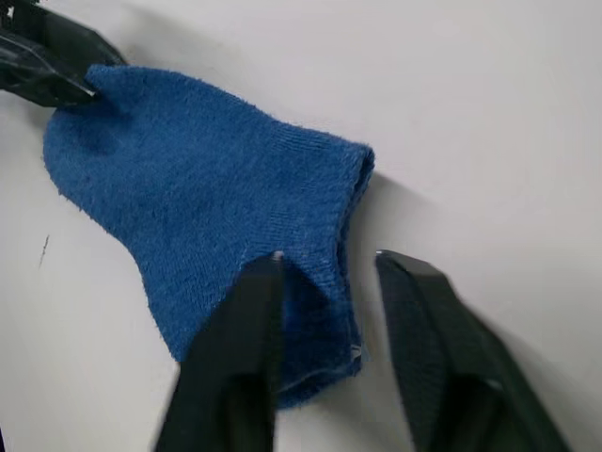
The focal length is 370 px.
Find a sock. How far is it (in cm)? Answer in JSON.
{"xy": [205, 185], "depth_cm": 13.2}
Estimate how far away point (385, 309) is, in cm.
9.6
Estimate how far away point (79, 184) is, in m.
0.154
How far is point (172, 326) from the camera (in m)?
0.114
